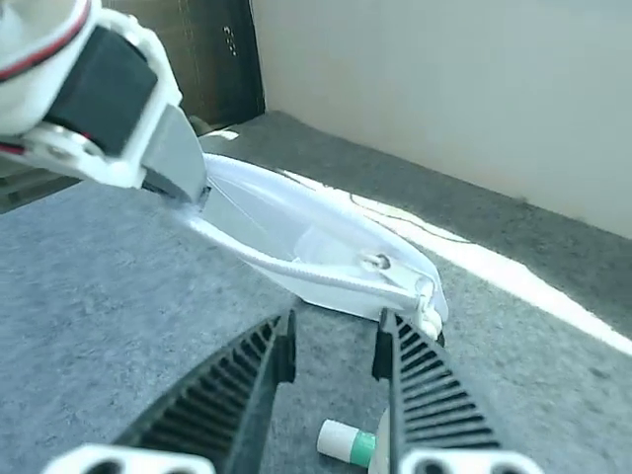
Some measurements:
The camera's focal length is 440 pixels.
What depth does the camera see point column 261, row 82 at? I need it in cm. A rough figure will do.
75
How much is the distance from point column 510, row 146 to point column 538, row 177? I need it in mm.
45
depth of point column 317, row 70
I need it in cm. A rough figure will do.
64
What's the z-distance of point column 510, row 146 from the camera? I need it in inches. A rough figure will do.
19
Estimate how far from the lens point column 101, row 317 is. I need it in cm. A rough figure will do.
40
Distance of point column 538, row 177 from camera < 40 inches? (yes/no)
Yes.
